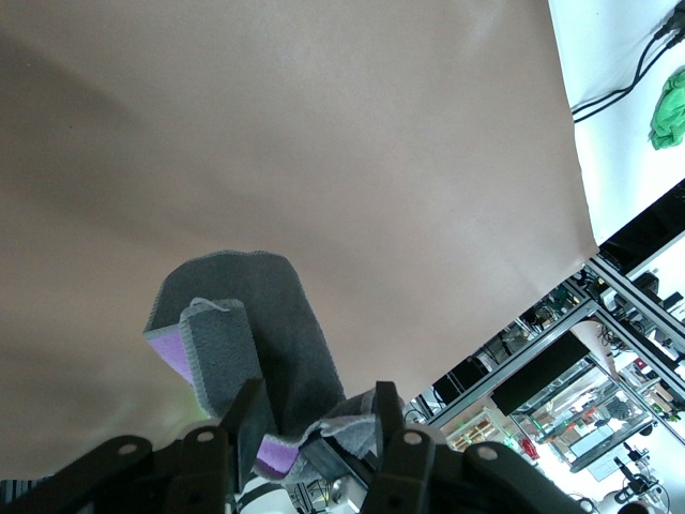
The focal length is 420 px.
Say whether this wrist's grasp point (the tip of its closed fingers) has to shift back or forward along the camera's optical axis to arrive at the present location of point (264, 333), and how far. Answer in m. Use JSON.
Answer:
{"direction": "forward", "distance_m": 0.102}

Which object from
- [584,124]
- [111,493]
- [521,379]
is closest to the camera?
[111,493]

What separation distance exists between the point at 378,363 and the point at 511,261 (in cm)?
44.0

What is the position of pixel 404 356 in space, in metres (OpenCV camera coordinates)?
(0.162, 0.263, 1.157)

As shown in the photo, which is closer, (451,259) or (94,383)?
(94,383)

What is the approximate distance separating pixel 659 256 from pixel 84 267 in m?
2.049

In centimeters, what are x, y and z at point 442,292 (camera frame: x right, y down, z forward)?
(23.6, 7.6, 101.4)

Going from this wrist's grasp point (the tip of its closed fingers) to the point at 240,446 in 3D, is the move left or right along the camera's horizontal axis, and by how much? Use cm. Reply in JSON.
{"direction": "left", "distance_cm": 2.2}

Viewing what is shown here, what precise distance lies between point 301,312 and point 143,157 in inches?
12.24

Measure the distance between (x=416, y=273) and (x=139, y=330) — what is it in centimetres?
54.3

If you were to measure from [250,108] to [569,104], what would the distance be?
596 millimetres

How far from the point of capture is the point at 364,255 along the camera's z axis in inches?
30.30

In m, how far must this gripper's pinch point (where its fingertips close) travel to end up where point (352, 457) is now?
0.055

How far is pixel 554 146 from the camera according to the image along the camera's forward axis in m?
0.819

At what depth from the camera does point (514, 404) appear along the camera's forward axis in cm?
194.1

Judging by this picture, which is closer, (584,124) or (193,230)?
(193,230)

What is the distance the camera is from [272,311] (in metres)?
0.274

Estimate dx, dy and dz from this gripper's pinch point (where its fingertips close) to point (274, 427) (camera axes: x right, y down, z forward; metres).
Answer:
(-0.029, 0.029, 0.063)

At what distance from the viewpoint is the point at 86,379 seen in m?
0.659

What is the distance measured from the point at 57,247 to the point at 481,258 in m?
0.829

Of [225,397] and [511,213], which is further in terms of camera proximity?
[511,213]

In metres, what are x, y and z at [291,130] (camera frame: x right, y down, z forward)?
(-0.069, -0.167, 0.527)

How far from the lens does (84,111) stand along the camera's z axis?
407mm

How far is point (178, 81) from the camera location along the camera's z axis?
42.8cm

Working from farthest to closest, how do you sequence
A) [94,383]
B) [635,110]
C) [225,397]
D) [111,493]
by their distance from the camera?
[635,110]
[94,383]
[225,397]
[111,493]

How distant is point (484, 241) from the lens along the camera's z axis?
0.938 metres

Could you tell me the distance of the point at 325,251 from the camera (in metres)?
0.711
